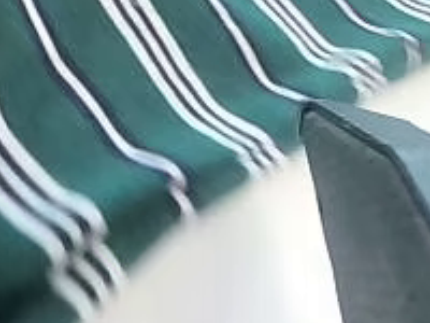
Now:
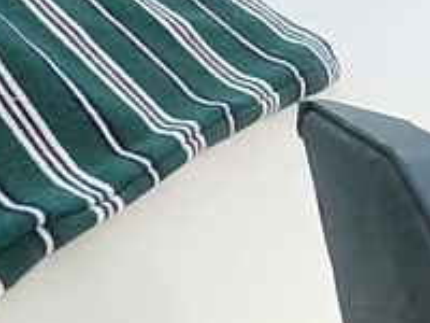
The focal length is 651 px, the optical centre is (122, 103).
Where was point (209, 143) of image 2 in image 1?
[389, 79]
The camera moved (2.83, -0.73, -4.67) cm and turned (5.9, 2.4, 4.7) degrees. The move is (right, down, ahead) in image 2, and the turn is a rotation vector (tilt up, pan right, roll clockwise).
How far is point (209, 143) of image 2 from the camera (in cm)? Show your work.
Match in image 1: (389, 79)
Lens distortion: small
Corrected for the turn = (389, 79) rotated by (-5.9, -2.4, -4.7) degrees = (358, 126)
Disparity in x = 358 - 209 = 149 px
Pixels from centre = 358 - 122 = 236 px
Depth = (focal length * move right - pixels from centre * move ahead) / disparity = (651 * 2.83 - 236 * (-4.67)) / 149 = (1842.33 - (-1102.12)) / 149 = 2944.45 / 149 = 19.8 cm
